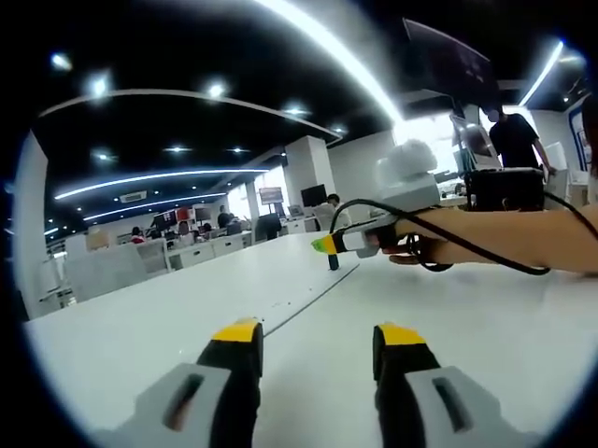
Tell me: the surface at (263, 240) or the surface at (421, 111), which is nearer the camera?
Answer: I'd say the surface at (263, 240).
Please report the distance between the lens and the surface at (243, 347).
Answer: Around 0.08 m.
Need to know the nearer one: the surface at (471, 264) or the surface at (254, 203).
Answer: I'd say the surface at (471, 264).
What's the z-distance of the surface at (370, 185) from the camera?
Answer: 4.99 m or so.
